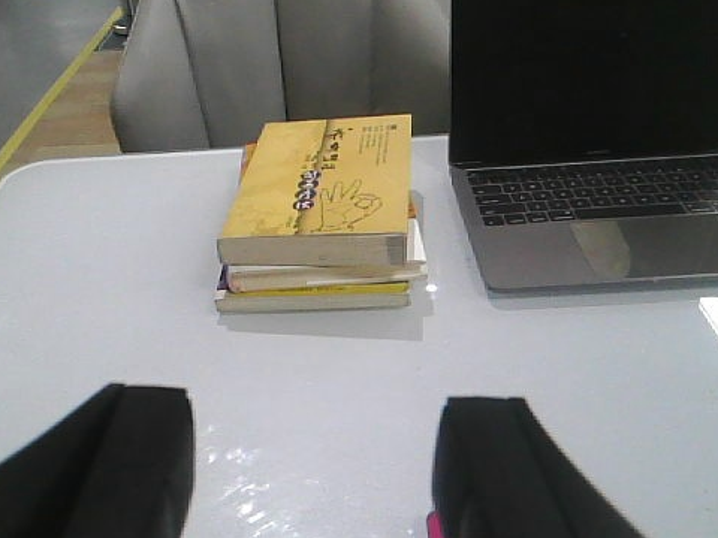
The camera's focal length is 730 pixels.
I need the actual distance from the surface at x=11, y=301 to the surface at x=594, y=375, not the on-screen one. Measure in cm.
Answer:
Estimated: 46 cm.
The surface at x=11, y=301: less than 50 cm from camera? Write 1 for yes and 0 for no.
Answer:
0
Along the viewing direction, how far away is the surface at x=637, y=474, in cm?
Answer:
The depth is 44 cm.
